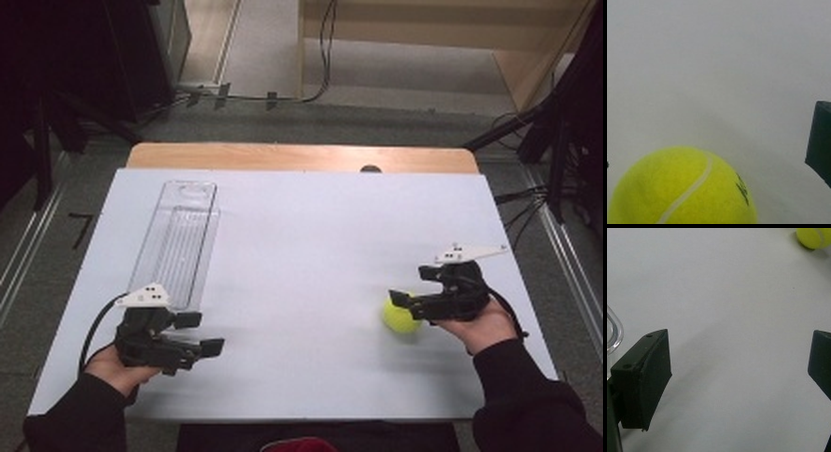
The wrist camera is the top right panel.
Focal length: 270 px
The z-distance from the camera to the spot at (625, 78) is 20.2 centimeters.
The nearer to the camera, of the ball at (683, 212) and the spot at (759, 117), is the ball at (683, 212).
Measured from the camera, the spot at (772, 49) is 20.5 centimeters away.
